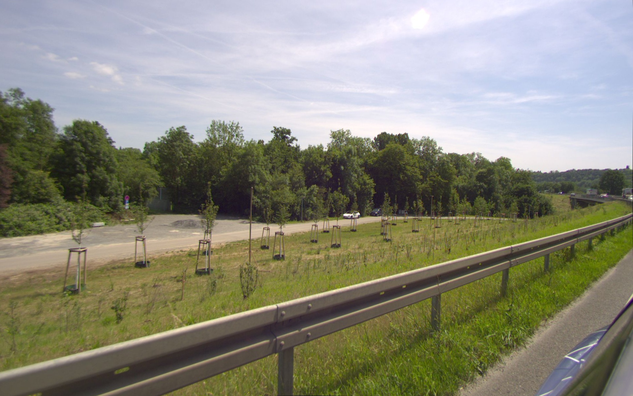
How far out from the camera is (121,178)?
1915 inches

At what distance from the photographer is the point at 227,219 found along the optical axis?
52051 millimetres

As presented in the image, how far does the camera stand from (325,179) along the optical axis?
63819 millimetres

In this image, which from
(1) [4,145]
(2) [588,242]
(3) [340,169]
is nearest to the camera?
(2) [588,242]

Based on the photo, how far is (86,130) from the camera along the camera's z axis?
137ft

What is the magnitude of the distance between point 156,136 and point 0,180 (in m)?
28.7

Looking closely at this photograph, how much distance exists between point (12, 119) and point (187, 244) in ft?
80.8

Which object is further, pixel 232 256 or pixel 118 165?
pixel 118 165

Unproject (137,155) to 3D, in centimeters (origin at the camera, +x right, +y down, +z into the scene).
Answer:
(-2719, -574, 5083)

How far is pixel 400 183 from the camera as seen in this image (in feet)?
256

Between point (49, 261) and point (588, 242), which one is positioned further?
point (49, 261)

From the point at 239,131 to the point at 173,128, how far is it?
40.3ft

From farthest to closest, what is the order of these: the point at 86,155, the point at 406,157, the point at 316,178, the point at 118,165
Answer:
1. the point at 406,157
2. the point at 316,178
3. the point at 118,165
4. the point at 86,155

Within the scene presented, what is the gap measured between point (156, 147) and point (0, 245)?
35.2 metres

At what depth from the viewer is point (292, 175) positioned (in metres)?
58.8

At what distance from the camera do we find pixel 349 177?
64.3 metres

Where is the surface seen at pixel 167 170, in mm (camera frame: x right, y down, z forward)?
(-27157, -4346, 61573)

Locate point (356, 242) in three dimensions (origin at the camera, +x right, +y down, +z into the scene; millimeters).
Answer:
(4060, 4250, 30334)

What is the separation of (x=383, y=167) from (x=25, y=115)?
64.1 m

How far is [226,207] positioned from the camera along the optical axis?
199ft

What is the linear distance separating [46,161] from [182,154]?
62.1 feet

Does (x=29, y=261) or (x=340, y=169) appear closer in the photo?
(x=29, y=261)

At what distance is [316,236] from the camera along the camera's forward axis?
3827 centimetres
